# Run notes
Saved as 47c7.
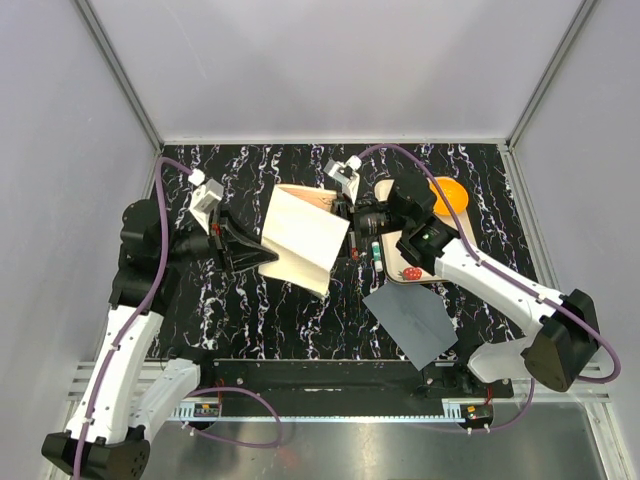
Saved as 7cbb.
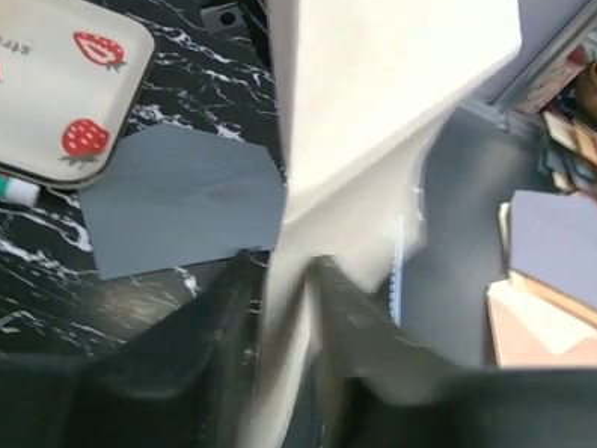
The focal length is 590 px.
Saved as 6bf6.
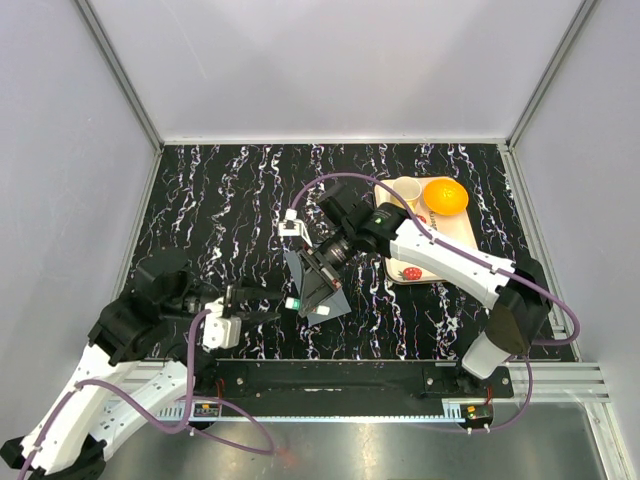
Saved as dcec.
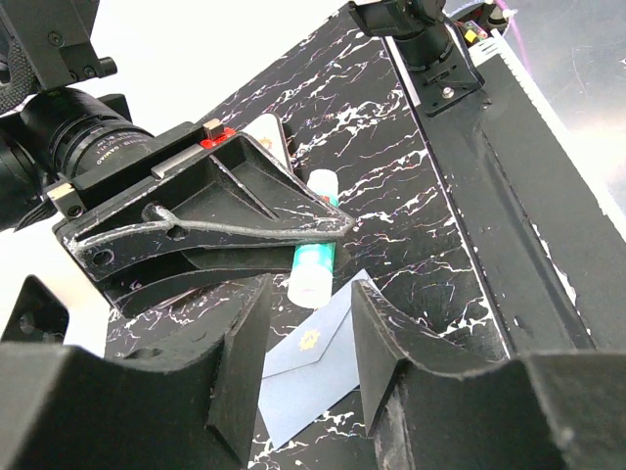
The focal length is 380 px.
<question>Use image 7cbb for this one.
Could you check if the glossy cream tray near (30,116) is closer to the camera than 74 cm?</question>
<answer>yes</answer>
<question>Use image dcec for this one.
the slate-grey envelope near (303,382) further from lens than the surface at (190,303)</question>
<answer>no</answer>
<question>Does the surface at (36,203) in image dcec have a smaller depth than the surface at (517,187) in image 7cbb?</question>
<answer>yes</answer>
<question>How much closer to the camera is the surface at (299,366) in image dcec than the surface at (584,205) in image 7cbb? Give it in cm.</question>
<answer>35.1 cm</answer>
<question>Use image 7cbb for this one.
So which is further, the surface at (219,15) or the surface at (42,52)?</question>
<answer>the surface at (42,52)</answer>
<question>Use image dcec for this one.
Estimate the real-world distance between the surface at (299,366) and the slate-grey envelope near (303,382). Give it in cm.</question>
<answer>2.0 cm</answer>
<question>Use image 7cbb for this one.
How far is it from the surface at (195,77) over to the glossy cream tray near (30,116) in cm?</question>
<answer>20.3 cm</answer>
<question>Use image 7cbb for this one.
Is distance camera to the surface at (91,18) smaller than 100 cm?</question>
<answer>yes</answer>
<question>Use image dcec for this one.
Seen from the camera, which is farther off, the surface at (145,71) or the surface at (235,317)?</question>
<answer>the surface at (145,71)</answer>
